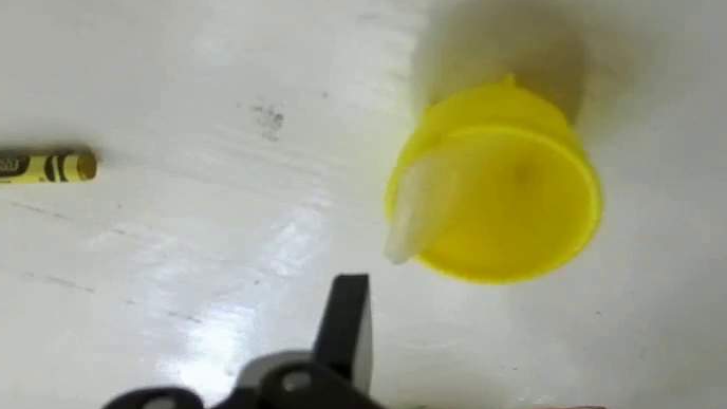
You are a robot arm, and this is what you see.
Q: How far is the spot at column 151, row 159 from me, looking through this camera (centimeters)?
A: Its depth is about 26.0 cm.
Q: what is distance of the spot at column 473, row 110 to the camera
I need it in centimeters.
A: The depth is 20.2 cm.
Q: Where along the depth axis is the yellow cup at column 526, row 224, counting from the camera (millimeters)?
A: 227 mm from the camera.
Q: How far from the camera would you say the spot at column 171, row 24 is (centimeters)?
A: Around 22.3 cm.
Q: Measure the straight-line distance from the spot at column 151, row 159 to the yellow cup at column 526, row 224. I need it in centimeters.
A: It comes to 12.3 cm.
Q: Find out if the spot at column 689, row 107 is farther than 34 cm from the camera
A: no
